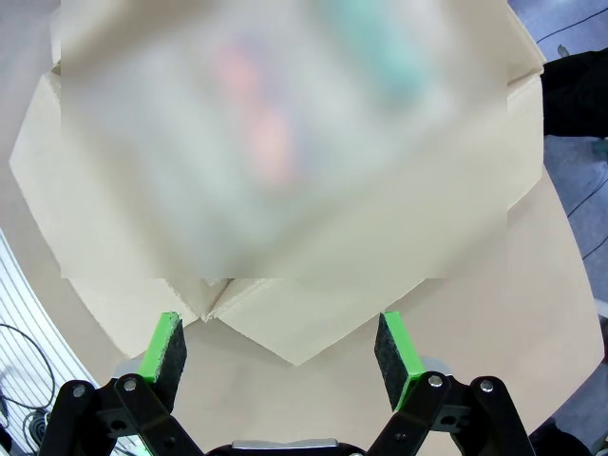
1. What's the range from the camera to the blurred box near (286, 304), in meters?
0.260 m
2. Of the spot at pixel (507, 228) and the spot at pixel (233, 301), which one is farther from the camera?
The spot at pixel (507, 228)
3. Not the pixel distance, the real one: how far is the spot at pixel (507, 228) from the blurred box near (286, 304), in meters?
0.264 m
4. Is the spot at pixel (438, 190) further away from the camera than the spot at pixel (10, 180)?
No
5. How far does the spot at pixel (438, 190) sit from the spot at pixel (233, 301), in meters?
0.177 m
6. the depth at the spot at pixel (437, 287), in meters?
0.346 m
